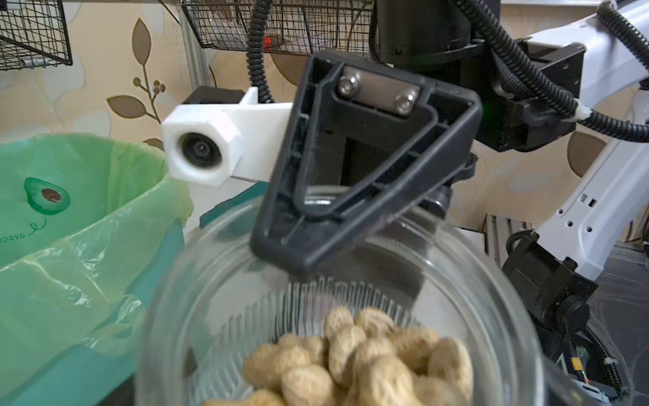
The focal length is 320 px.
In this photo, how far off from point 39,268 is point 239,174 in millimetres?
152

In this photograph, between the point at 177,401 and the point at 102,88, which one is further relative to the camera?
the point at 102,88

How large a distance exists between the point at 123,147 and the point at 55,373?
0.613 ft

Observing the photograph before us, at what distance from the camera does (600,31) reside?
206 mm

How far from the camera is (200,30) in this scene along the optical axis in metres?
0.61

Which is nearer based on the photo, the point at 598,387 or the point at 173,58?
the point at 598,387

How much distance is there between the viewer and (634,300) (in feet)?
1.58

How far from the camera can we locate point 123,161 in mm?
338

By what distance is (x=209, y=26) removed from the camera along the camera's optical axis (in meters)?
0.60

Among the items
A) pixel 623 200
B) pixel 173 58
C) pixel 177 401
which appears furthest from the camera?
pixel 173 58

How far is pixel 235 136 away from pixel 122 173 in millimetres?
275

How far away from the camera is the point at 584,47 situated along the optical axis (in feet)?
0.64

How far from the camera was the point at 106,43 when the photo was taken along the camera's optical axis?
0.62 meters

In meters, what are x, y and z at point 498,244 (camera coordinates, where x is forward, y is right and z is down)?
(0.608, 0.340, 0.074)

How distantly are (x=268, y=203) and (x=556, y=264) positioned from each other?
0.39 m

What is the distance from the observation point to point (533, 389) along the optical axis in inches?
2.85

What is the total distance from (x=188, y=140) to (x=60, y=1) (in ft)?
1.39

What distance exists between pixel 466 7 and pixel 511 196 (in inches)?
25.00

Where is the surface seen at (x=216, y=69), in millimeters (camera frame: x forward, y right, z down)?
(819, -270, -321)

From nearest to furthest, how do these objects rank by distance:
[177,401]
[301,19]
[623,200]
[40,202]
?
[177,401]
[623,200]
[40,202]
[301,19]

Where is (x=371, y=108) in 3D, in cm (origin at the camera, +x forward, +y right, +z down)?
(11.2, 1.7, -3.2)

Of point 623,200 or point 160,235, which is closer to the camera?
point 160,235

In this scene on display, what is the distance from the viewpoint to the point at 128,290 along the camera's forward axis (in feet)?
0.74
